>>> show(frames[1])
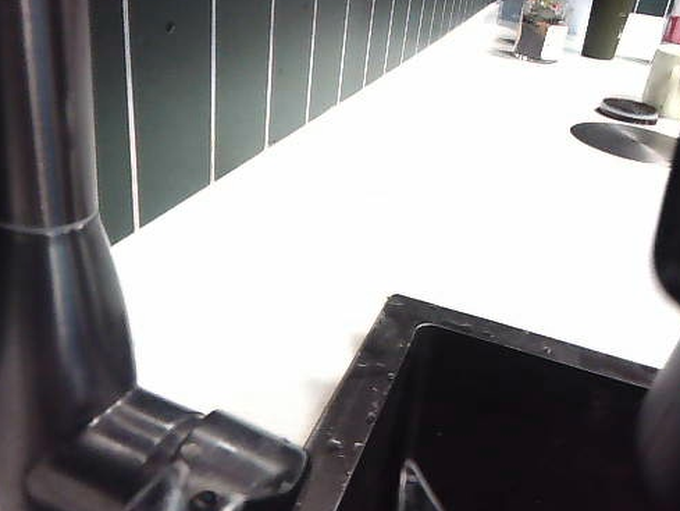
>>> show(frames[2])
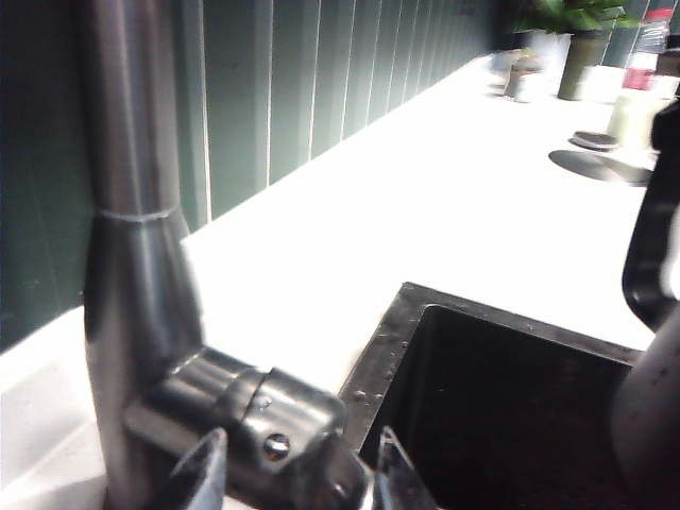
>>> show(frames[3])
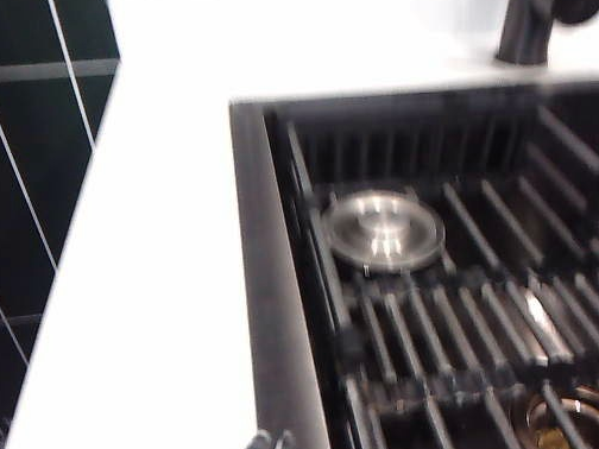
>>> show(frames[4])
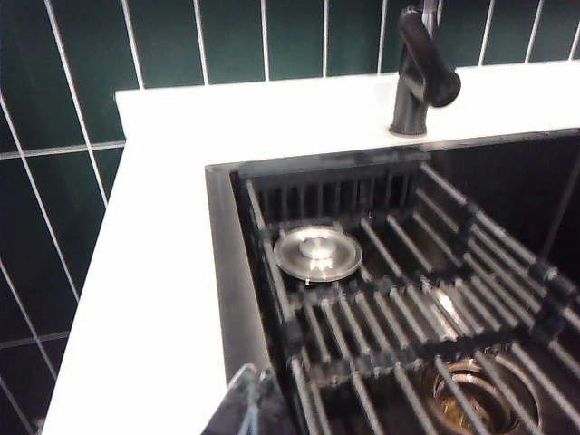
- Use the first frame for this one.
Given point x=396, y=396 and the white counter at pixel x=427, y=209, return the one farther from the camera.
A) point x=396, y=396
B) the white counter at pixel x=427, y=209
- B
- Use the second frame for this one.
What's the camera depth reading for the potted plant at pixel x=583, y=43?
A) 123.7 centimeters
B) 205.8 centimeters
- A
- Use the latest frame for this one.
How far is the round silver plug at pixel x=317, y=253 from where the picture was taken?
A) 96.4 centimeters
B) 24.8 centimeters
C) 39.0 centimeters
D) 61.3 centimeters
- C
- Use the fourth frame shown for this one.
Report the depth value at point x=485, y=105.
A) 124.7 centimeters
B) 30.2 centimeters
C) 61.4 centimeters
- C
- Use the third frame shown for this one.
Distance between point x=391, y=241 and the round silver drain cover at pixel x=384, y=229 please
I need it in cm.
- 1.0 centimeters
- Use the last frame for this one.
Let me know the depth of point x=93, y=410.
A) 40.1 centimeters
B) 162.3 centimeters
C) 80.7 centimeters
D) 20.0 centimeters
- D
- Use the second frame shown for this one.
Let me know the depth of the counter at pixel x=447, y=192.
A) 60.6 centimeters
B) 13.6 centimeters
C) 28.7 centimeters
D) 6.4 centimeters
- A
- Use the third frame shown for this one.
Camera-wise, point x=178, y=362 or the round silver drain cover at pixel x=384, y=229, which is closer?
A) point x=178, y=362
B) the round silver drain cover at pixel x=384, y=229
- A
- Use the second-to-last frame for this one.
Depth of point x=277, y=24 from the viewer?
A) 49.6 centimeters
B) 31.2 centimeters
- A
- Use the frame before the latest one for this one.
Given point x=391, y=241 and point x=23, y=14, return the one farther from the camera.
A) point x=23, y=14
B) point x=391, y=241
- A
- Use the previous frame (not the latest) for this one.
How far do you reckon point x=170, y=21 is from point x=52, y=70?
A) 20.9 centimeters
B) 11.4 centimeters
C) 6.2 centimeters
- B
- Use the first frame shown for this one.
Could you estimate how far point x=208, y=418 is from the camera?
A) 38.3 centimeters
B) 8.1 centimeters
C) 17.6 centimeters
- C
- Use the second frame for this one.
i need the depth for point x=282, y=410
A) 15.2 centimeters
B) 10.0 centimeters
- A
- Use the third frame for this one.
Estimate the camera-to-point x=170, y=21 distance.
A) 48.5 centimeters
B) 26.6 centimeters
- A
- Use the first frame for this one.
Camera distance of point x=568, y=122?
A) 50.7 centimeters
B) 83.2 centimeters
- B
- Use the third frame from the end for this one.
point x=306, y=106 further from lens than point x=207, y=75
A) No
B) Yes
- B
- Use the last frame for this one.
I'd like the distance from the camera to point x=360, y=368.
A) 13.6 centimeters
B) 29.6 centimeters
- B
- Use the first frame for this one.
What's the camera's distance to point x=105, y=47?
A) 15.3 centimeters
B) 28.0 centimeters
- B
